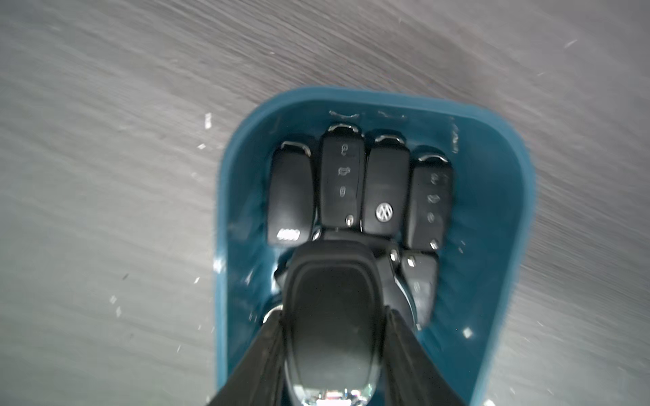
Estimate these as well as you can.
Could you tell me how far apart the dark teal storage box at (459, 345) and the black plastic car key at (387, 166) really are? A rough figure will do.
12 cm
6.5 cm wide hole, the black plastic car key at (387, 166) pass or not
yes
What's the biggest dimension of the black plastic car key at (387, 166)? A rough figure will do.
6 cm
What's the camera depth reading for the black plastic car key at (387, 166)? A rough figure will do.
15 cm
Need depth of the dark teal storage box from the camera. A rough figure will do.
15 cm
